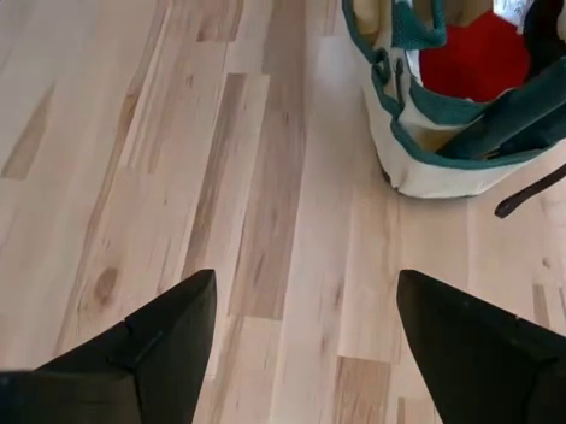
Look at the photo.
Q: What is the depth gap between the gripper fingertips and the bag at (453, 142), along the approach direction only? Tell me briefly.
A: 12.0 cm more.
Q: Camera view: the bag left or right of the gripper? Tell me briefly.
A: right
